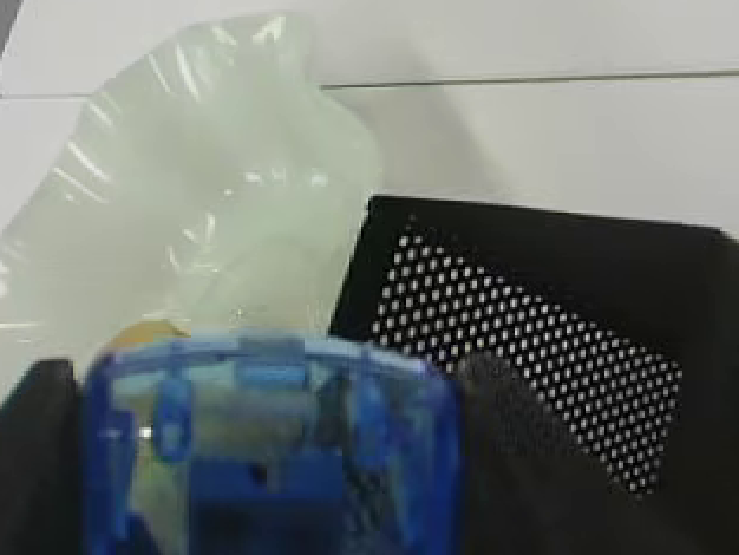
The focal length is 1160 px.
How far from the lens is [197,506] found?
0.11 metres

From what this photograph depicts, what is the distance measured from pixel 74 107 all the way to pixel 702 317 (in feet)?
1.59

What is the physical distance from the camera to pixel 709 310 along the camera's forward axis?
0.16 meters

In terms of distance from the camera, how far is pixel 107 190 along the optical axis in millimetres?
445

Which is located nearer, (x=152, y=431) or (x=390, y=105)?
(x=152, y=431)

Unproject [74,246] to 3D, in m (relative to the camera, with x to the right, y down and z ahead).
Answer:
(-0.116, -0.012, 0.451)

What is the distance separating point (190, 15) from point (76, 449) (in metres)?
0.46

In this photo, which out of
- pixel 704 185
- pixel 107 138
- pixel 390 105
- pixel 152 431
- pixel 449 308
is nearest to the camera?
pixel 152 431

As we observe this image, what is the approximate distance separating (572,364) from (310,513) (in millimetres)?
138

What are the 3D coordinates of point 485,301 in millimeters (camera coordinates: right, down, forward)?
(22, 4, 226)

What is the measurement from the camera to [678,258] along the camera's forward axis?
0.549 ft

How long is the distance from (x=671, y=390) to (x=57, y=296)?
26.9 cm

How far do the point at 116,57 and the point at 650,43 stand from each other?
0.33 metres

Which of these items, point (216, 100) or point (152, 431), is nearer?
point (152, 431)

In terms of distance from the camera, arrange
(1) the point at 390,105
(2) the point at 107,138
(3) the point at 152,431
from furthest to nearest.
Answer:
(2) the point at 107,138
(1) the point at 390,105
(3) the point at 152,431

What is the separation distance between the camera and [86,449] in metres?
0.11

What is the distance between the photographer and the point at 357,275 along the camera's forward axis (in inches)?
8.22

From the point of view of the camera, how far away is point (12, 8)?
1.14m

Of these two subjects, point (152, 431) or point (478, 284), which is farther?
point (478, 284)

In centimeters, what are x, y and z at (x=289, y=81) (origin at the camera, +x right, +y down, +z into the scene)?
(-2.6, -6.3, 37.0)

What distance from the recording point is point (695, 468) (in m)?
0.16

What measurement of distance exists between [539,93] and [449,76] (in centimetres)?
4.2

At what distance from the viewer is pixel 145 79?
0.42 metres
